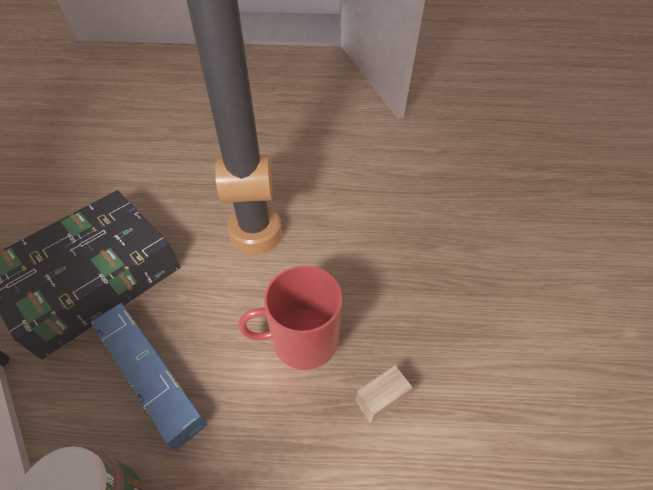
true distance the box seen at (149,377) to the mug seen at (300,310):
20.9 cm
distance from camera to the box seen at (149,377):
47.8 cm
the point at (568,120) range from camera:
87.8 cm
